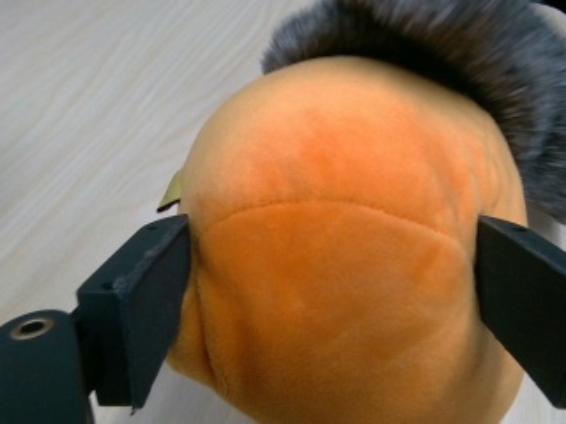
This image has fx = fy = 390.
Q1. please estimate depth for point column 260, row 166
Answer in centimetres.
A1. 9 centimetres

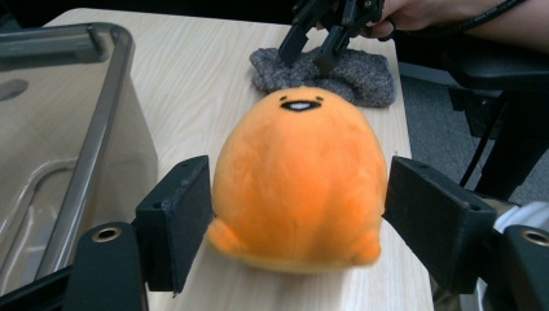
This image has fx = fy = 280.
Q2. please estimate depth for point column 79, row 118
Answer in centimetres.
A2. 27 centimetres

